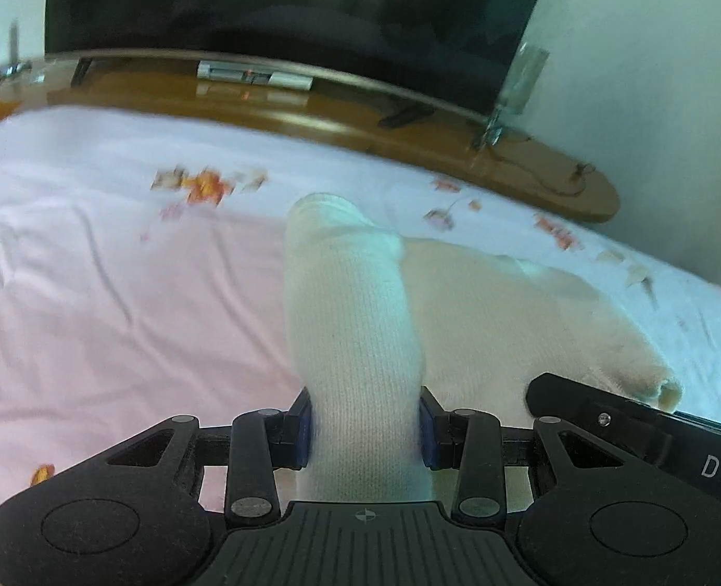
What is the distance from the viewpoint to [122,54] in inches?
27.41

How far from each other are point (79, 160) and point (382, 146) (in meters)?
0.532

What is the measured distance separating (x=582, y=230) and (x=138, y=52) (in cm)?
100.5

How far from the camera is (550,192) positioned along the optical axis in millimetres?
750

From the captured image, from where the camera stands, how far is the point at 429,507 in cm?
6.2

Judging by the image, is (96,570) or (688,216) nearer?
(96,570)

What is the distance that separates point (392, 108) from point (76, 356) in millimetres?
802

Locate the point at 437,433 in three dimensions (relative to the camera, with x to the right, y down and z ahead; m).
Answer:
(0.022, 0.040, 0.105)

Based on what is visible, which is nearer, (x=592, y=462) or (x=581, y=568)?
(x=581, y=568)

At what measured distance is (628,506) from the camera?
0.165 ft

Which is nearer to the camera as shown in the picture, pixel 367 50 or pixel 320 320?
pixel 320 320

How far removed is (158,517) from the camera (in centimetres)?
5.2

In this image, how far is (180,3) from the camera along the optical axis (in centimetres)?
62.2

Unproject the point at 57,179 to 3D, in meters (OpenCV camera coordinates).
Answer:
(-0.276, -0.105, 0.263)

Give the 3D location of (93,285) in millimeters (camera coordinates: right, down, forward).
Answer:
(-170, -5, 206)

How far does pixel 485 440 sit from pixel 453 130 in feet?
2.920

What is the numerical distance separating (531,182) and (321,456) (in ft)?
2.621

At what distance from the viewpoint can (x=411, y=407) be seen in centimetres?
12.5

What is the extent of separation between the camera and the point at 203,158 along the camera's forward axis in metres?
0.338

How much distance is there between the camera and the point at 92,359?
0.573 feet

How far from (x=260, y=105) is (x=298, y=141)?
16.96 inches

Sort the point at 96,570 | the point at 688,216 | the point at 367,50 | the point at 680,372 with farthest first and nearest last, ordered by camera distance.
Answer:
the point at 688,216
the point at 367,50
the point at 680,372
the point at 96,570

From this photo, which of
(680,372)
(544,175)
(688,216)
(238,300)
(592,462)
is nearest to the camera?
(592,462)
